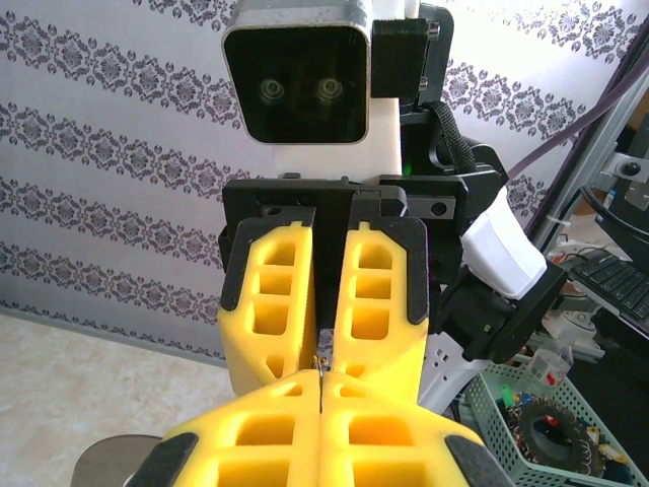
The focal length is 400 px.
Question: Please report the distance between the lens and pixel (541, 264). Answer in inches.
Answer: 15.7

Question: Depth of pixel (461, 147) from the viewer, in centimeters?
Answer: 23.9

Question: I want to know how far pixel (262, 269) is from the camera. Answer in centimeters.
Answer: 12.6

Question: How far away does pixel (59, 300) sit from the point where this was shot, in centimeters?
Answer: 80.8

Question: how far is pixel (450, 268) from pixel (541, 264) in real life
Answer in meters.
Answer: 0.286

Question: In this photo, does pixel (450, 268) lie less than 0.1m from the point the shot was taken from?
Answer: No

